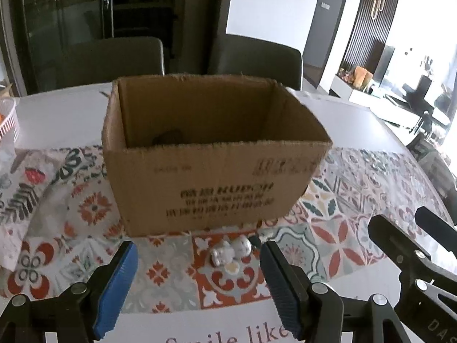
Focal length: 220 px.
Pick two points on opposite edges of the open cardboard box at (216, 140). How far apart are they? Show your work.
Physical size ≈ 20.5 cm
Edge pixels: (212, 75), (222, 227)
Size in pixels = √((222 − 212)² + (227 − 75)²) = 152 px
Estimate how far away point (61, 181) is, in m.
0.33
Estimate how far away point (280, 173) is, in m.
0.23
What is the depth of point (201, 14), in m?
1.21
